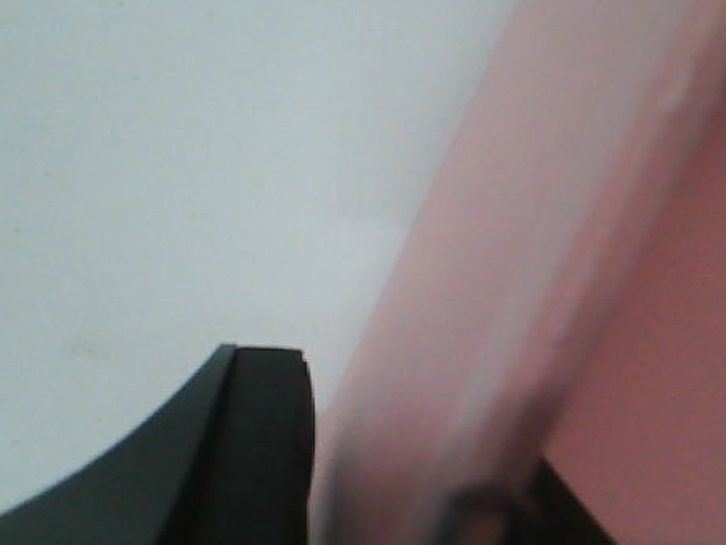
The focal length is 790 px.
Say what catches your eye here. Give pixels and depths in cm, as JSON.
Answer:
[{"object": "pink box", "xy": [677, 290], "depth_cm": 18.0}]

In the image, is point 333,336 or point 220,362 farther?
point 333,336

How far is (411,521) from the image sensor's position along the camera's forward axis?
104 mm

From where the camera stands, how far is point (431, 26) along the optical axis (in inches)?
7.13

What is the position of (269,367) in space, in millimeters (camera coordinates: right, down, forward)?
(-13, 13, 110)

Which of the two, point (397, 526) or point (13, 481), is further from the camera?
point (13, 481)

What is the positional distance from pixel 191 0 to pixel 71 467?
0.378 ft

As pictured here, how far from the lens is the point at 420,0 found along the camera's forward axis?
0.18 m

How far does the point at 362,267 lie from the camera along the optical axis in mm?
197

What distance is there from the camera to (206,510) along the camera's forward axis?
8.0 centimetres

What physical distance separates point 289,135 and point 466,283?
0.05 metres

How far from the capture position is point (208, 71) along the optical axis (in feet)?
0.56

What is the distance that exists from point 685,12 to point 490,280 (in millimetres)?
61

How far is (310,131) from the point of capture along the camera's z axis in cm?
18.2

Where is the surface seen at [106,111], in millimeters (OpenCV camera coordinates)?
(-54, -34, 165)

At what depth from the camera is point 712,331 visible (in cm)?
18.2

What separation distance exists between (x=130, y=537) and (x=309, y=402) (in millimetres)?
42

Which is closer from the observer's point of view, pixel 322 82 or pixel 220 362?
pixel 220 362
